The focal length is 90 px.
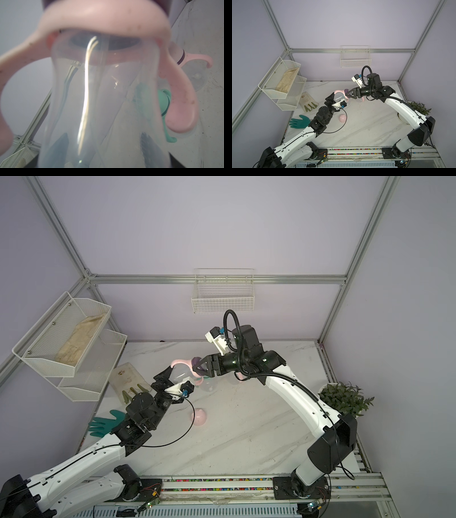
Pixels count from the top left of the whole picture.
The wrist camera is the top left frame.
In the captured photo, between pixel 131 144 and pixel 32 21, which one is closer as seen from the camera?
pixel 131 144

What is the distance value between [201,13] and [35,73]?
2.741 feet

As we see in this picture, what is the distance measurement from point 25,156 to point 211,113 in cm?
59.4

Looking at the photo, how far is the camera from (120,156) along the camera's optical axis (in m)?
0.110

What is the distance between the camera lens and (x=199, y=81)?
1.077 ft

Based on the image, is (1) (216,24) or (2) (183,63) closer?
(2) (183,63)

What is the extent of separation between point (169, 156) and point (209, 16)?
0.596 metres

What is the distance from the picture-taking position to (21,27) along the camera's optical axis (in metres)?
0.385

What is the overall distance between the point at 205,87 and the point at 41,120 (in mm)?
717

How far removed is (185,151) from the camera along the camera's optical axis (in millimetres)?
270

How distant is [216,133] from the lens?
0.244 meters

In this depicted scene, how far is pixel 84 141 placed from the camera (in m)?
0.079

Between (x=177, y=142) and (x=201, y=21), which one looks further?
(x=201, y=21)

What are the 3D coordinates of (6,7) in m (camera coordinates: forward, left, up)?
(0.368, 0.454, 0.309)

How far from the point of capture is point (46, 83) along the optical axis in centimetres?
46.3

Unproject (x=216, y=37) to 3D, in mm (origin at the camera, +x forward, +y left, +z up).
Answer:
(359, -366, 155)

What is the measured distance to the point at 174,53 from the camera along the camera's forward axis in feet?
0.818
